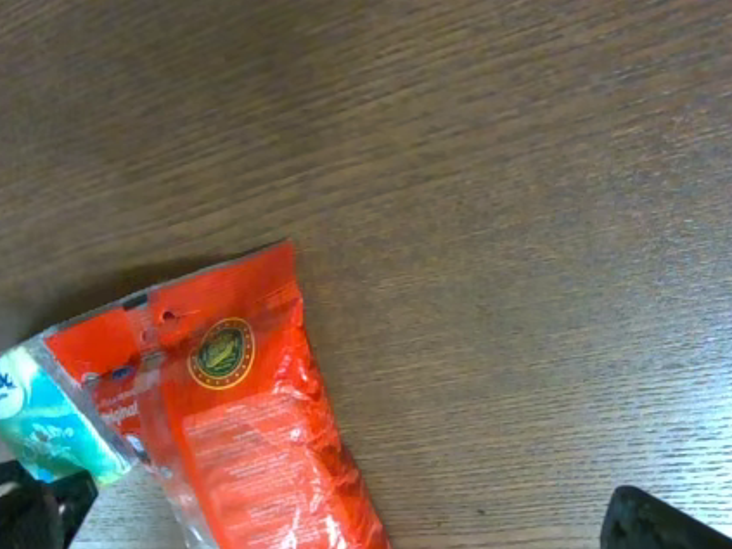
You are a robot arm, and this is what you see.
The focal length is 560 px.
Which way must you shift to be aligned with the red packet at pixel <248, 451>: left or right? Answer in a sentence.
Pretty sure it's left.
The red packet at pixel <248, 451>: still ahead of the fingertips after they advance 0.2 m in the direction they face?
No
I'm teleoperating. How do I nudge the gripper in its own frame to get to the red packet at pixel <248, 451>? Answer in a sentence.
Go 0.031 m left, 0.064 m down and 0.096 m forward.
